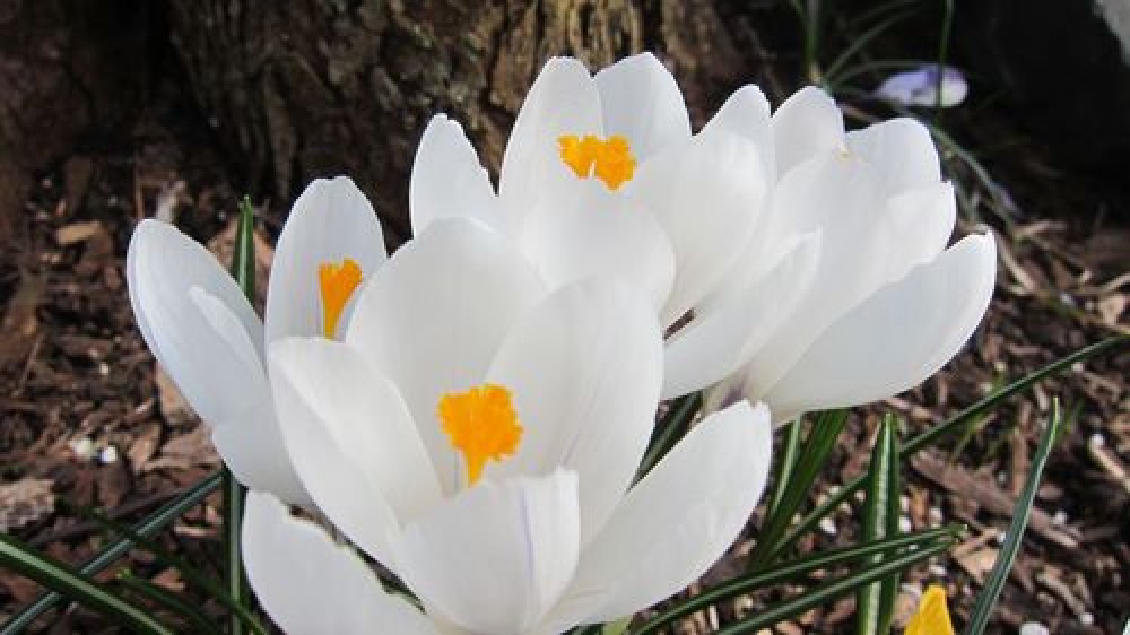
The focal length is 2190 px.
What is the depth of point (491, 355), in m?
0.28
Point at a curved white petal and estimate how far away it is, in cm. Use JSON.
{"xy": [441, 319], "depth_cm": 27.0}
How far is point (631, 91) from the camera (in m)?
0.31
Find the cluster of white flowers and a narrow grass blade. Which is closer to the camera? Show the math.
Cluster of white flowers: at (557, 346), depth ≈ 26.5 cm
Narrow grass blade: at (798, 572), depth ≈ 32.2 cm
Compare the depths: 26.5 < 32.2
Closer to the camera: cluster of white flowers
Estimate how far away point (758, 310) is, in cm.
27.7
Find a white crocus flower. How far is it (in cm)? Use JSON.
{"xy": [604, 181], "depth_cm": 28.1}
